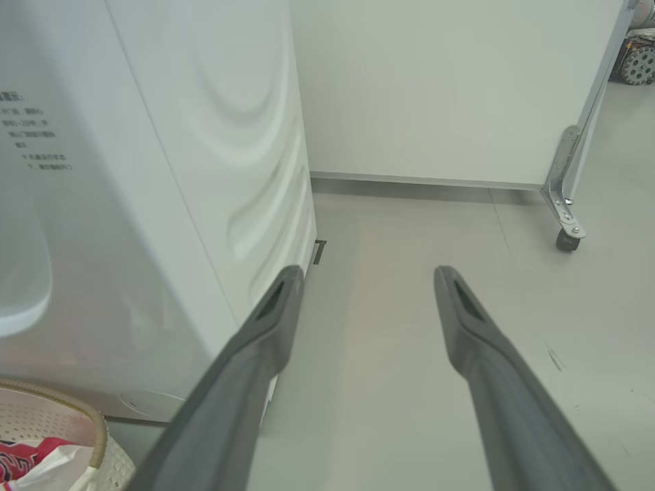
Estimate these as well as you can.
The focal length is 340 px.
[request] Determine the distance from the surface at <41, 247> to the surface at <376, 315>. Give it in mm. Roughly is fine. Return JSON.
[reply] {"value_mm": 502}
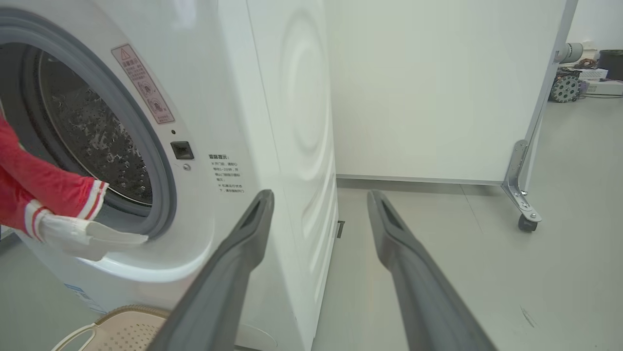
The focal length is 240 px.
[request] Determine the distance from the surface at <313, 305> to the surface at <470, 261>. Give it in mm. Roughly is fine. Return JSON.
[reply] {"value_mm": 467}
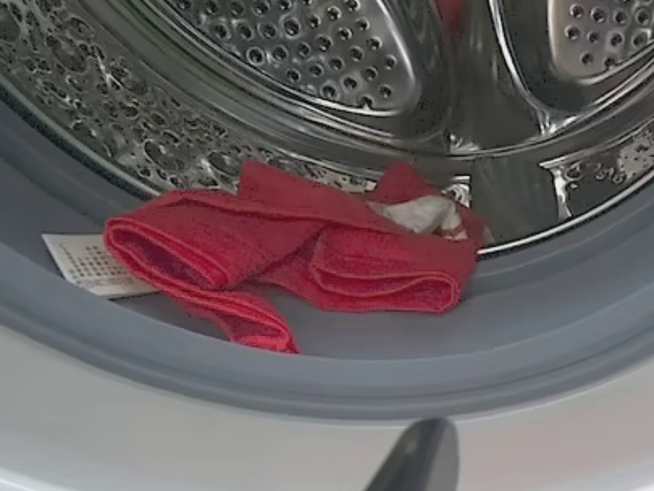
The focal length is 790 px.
[request] Determine the distance from the surface at <36, 286> to the surface at <352, 309>. Give it in mm. Roughly is fine. Return JSON.
[reply] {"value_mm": 88}
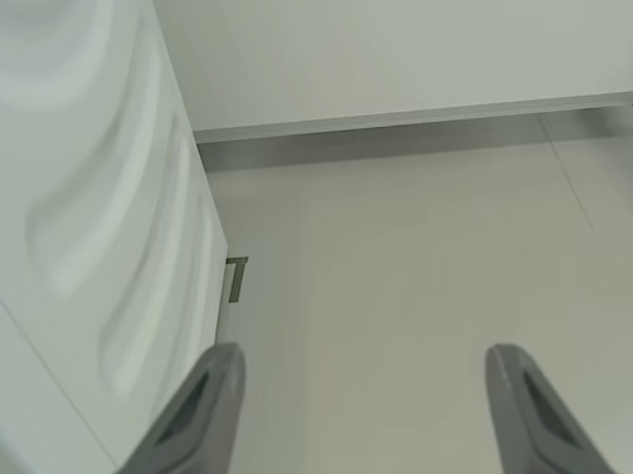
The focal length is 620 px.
[request] Determine the distance from the surface at <449, 284> to the surface at <0, 33>. Give it in mm. Roughly is fine. Return JSON.
[reply] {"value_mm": 512}
